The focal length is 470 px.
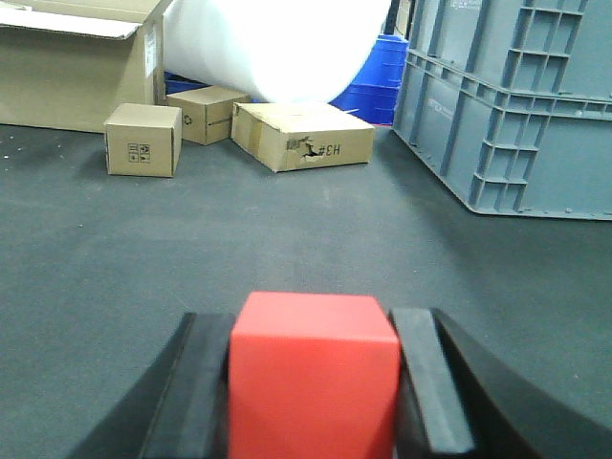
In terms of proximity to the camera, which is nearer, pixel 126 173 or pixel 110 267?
pixel 110 267

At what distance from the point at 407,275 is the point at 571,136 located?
404mm

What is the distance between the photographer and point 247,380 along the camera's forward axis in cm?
8.9

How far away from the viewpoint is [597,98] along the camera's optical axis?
770mm

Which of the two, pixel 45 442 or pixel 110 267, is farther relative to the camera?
pixel 110 267

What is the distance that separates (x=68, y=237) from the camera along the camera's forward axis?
658 mm

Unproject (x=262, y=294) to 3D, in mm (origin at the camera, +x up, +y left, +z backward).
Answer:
(-19, 10, -112)

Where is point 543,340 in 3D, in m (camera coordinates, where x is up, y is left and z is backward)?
(-0.149, -0.278, -0.556)

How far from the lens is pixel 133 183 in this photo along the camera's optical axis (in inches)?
33.07

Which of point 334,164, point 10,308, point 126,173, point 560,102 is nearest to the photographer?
point 10,308

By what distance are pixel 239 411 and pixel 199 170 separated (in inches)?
33.99

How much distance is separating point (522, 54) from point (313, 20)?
22.23 inches

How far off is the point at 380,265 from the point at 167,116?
509 mm

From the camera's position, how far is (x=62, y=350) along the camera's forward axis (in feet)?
1.534

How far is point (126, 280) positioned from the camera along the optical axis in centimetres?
58.2

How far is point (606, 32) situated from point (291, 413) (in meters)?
0.854

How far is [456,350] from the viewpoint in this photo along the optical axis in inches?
3.49

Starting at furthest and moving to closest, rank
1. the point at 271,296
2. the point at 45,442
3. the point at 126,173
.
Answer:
1. the point at 126,173
2. the point at 45,442
3. the point at 271,296

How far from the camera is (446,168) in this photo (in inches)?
38.48

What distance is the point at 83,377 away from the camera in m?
0.439

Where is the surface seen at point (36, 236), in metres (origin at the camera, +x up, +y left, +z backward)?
(-0.031, 0.367, -0.650)

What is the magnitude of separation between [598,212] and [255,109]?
0.707 metres

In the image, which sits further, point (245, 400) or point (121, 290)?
point (121, 290)
